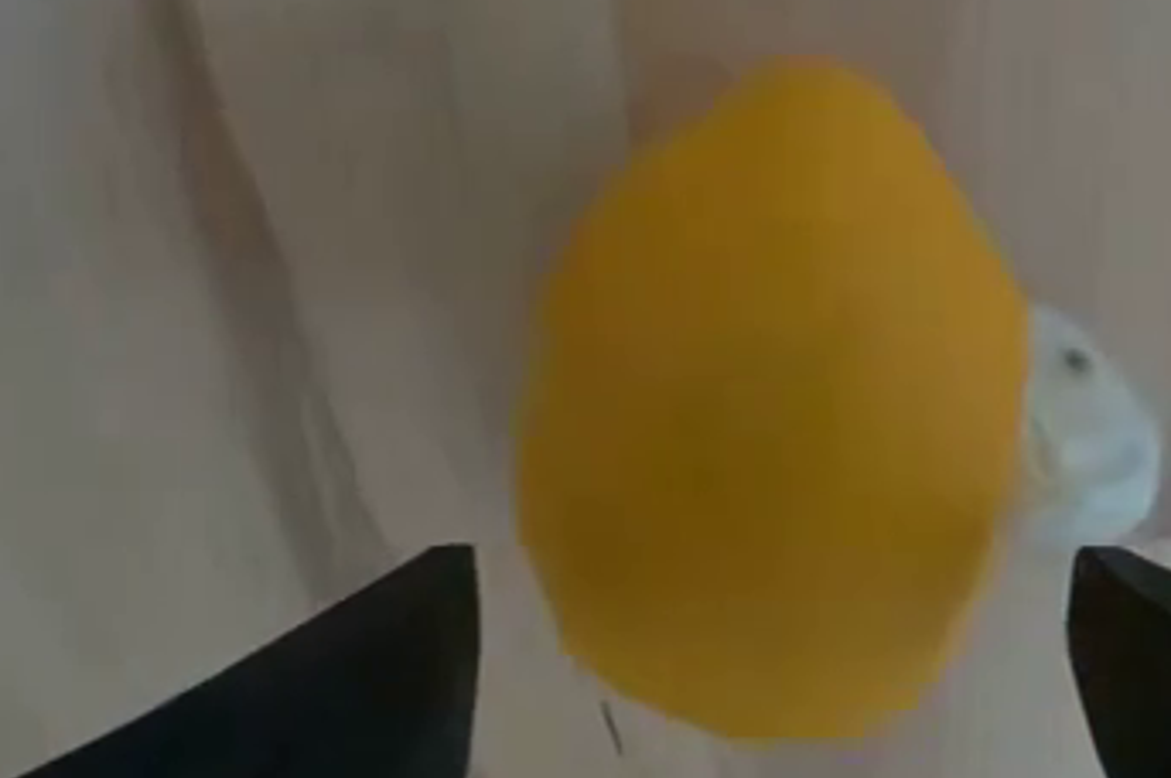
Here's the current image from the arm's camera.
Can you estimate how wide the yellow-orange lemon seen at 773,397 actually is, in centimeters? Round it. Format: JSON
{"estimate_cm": 6}
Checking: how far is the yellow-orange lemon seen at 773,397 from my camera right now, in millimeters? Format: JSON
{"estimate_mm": 107}
